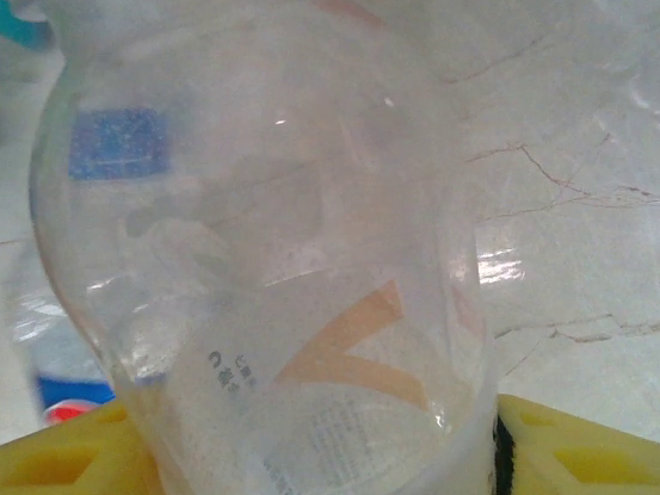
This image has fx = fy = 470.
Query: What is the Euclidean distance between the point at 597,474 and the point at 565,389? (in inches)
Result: 4.6 inches
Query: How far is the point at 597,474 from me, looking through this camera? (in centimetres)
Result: 7.2 centimetres
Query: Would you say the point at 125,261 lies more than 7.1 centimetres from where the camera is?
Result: yes
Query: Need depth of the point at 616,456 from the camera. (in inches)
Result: 2.8 inches
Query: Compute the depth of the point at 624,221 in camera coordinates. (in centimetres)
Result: 14.8 centimetres
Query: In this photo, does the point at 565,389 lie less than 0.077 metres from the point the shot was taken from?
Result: no
